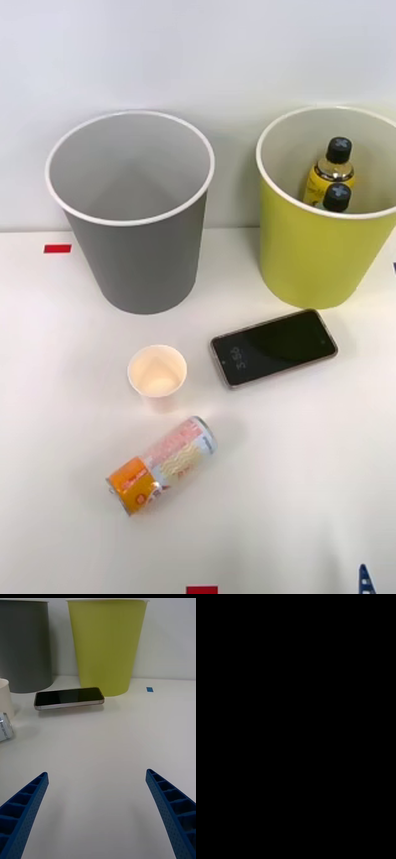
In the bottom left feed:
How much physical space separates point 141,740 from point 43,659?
36.9cm

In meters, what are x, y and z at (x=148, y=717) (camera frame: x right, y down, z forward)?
(0.123, -0.027, 0.383)

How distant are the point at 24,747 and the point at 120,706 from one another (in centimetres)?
25.3

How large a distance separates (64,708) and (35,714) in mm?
74

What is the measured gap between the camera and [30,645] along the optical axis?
1.376 ft

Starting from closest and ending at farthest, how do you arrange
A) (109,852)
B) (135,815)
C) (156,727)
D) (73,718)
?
(109,852), (135,815), (156,727), (73,718)

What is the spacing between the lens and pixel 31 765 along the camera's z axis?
0.265 metres

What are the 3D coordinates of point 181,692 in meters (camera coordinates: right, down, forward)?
(0.267, -0.117, 0.502)

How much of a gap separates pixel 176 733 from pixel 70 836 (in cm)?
27.5

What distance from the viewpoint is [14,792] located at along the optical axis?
22.7cm

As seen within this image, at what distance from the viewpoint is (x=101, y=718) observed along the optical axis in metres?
0.381

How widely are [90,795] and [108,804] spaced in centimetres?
2.7

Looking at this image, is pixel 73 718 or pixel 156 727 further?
pixel 73 718

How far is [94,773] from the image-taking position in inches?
10.00

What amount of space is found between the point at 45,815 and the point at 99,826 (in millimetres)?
70

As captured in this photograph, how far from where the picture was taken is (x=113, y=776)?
0.250 metres

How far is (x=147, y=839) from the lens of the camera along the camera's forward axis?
0.180m

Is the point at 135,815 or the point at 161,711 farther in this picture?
the point at 161,711

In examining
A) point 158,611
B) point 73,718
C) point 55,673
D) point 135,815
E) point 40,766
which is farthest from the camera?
point 55,673

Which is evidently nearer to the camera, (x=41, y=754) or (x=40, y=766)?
(x=40, y=766)

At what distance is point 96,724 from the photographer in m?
0.361

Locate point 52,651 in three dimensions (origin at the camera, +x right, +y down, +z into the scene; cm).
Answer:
(-16.1, -27.9, 57.6)

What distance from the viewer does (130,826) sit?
0.191 m
